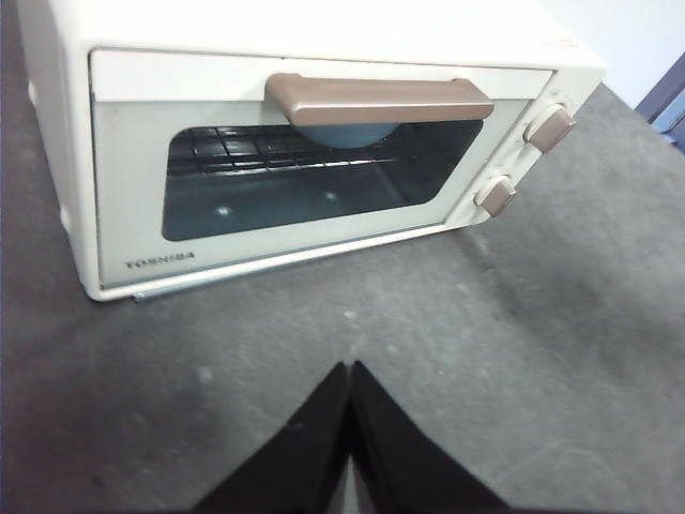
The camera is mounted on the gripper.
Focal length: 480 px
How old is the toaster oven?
I can't tell the toaster oven's age from a photo.
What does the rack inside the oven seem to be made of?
Metal wire
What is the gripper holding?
The gripper isn't holding anything.
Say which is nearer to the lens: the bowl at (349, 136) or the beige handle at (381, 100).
beige handle
